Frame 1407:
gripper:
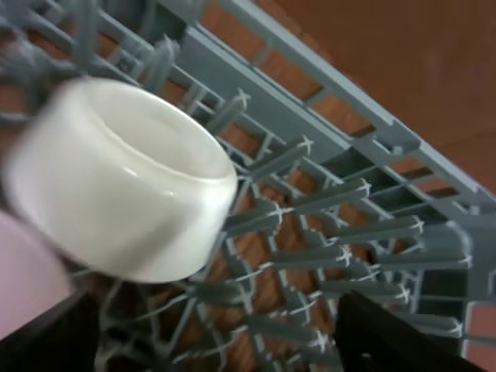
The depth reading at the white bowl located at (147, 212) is 142 mm.
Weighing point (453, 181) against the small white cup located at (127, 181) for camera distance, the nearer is the small white cup located at (127, 181).
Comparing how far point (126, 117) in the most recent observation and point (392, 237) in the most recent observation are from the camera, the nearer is point (126, 117) in the most recent observation.
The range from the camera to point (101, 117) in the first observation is 141 mm.
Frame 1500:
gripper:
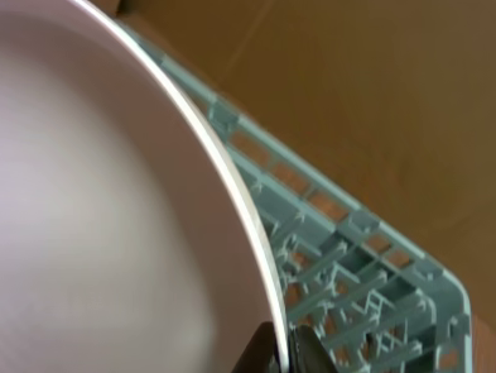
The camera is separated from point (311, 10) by 505 mm.
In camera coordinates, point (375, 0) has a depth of 463 mm.
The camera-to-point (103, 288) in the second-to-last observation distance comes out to 211 mm.
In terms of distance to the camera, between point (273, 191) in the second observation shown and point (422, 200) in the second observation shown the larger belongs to point (422, 200) in the second observation shown.
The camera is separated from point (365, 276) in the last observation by 479 mm.
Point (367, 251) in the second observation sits 460 mm from the camera.
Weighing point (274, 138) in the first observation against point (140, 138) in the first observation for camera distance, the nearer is point (140, 138) in the first observation.
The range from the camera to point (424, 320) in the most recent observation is 452 mm.
